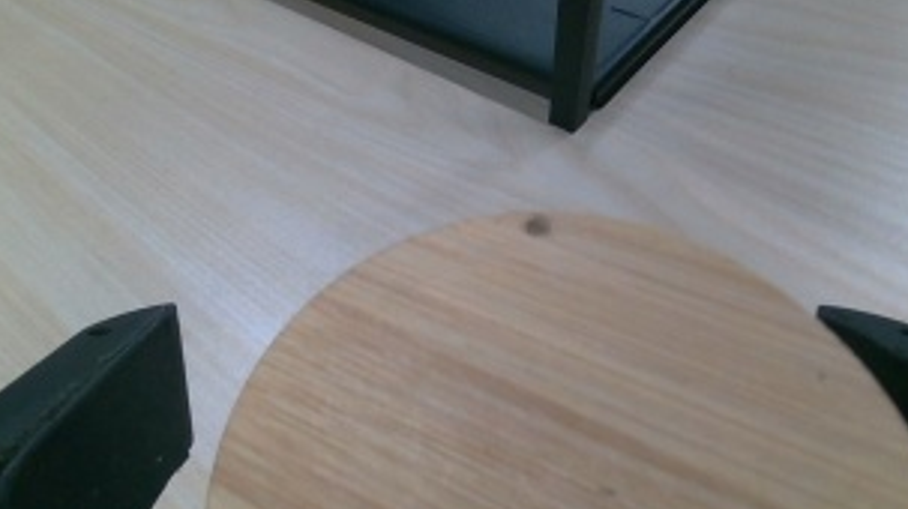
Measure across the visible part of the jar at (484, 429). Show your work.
Actual size ≈ 6.3 cm
Endpoints: (229, 429), (906, 429)
Size in the image = 906 − 229 = 677 px
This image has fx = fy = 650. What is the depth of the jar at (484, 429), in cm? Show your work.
Distance = focal length × actual size ÷ size in the image = 650 × 6.3 ÷ 677 = 6.0 cm
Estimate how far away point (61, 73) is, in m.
0.261
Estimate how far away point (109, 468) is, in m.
0.080
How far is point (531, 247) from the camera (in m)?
0.079
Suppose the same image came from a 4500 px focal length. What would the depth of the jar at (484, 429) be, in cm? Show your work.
Distance = focal length × actual size ÷ size in the image = 4500 × 6.3 ÷ 677 = 41.9 cm
